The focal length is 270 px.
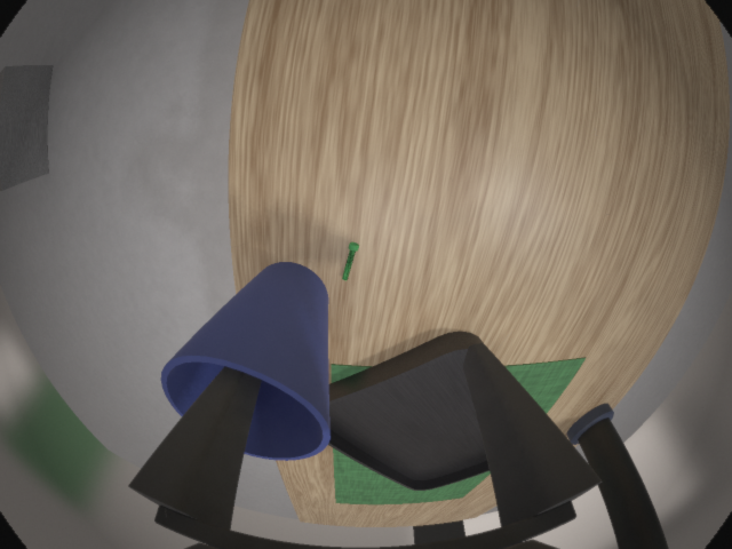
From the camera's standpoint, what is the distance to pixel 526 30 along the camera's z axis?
0.096 meters

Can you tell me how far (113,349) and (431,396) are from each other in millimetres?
2022

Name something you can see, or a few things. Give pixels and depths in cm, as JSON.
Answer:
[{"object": "cup", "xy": [272, 351], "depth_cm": 9.0}, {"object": "bolt", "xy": [350, 259], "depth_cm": 16.3}, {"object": "tray", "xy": [412, 416], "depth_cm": 24.0}]

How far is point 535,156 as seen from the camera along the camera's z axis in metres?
0.135

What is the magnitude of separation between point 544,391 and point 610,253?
0.168m

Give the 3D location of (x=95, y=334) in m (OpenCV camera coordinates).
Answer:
(-1.835, 0.407, 1.149)

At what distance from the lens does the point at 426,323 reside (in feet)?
0.628

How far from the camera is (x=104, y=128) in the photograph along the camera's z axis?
627 mm

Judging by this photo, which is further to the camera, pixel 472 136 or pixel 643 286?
pixel 643 286

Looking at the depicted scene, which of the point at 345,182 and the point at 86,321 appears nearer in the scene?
the point at 345,182

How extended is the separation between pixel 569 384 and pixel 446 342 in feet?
0.682

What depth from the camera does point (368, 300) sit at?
18.2cm

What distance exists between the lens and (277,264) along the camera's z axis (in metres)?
0.165

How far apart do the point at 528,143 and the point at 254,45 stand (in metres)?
0.173

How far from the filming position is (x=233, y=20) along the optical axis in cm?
51.8

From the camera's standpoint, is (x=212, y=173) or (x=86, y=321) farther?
(x=86, y=321)

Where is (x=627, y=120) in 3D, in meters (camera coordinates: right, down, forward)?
(0.200, -0.118, 0.113)

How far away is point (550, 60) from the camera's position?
10.4 cm
